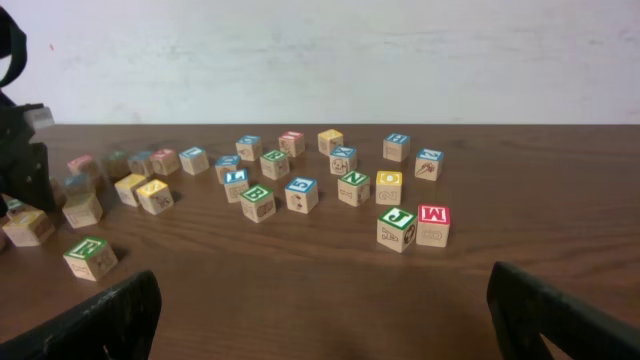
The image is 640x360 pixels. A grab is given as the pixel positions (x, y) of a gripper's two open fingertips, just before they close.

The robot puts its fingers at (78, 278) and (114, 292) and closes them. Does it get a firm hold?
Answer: No

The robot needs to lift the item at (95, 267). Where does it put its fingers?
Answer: [[59, 278], [129, 249]]

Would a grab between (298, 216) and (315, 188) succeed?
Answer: Yes

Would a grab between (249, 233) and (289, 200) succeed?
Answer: No

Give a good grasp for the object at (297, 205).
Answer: [[288, 217], [320, 186]]

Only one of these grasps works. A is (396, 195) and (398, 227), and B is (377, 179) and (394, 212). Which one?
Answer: B

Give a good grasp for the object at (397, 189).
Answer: [[373, 200], [407, 192]]

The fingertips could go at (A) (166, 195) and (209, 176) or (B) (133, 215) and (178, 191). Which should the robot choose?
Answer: B

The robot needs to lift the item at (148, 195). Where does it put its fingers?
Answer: [[140, 219], [173, 188]]

